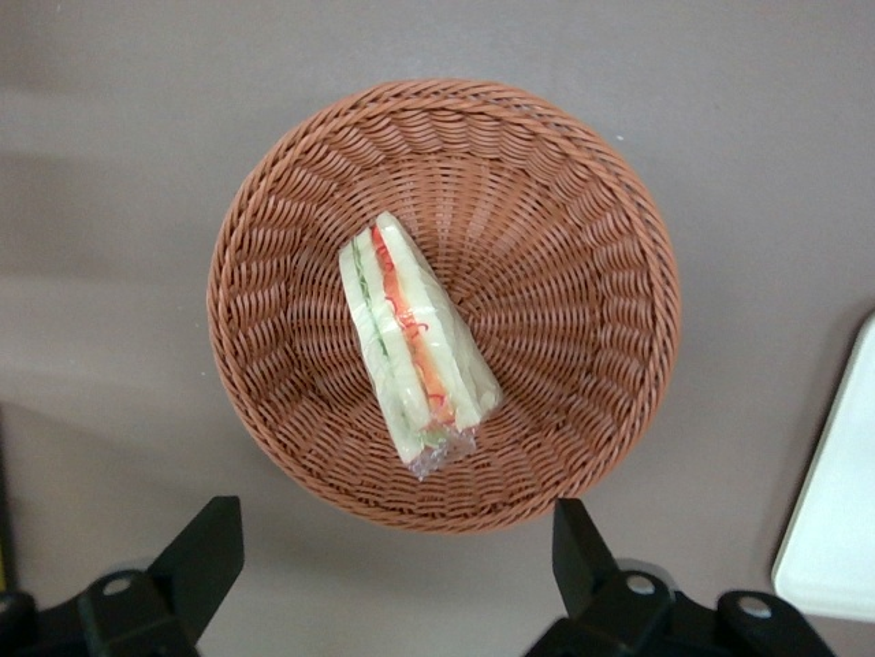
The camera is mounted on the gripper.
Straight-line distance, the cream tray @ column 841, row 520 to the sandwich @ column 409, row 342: 38.0 centimeters.
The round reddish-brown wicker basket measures 28.8 centimeters across.
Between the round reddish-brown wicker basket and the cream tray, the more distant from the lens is the cream tray.
